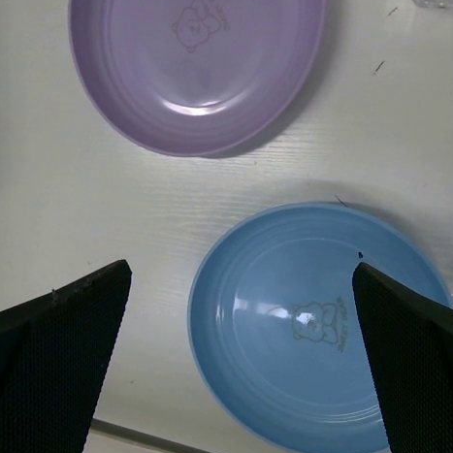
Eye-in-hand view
Projected onto the approach axis, the distance from the fingertips to the blue plate near x=277, y=345 comes to 0.04 meters.
With the gripper as reference, the blue plate near x=277, y=345 sits to the right.
Measured at the fingertips, my distance to the purple plate near x=189, y=71 is 0.21 meters.
